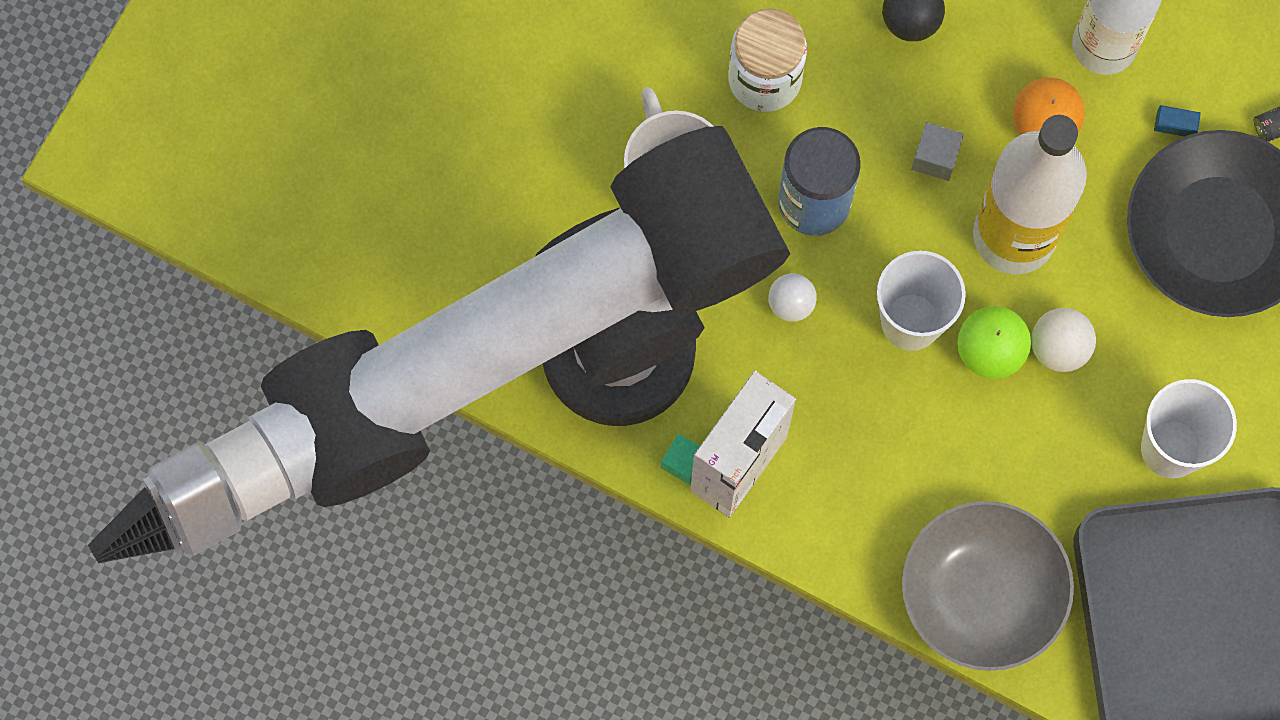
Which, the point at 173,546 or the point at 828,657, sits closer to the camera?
the point at 173,546

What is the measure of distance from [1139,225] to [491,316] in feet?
2.081

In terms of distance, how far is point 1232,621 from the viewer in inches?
109.79

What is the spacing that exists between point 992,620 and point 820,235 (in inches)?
14.91

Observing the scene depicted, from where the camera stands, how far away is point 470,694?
368.3 cm

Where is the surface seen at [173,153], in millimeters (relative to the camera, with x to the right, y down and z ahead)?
(-422, -187, 2887)

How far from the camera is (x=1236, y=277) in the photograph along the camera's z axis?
2.860 metres

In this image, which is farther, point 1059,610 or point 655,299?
point 1059,610

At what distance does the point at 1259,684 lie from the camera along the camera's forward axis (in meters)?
2.776

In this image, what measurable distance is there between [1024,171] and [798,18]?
35.5cm

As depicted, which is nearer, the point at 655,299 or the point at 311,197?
the point at 655,299

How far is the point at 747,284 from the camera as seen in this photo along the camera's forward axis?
2.573 meters

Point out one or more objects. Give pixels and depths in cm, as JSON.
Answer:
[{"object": "block", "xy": [680, 458], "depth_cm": 279.3}, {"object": "jar", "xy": [767, 60], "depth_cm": 280.2}]

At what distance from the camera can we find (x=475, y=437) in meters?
3.754

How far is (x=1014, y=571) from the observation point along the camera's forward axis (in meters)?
2.797

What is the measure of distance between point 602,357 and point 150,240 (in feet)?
1.632

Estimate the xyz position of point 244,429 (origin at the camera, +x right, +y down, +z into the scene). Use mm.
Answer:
(-328, 58, 2650)

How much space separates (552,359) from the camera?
2808 mm
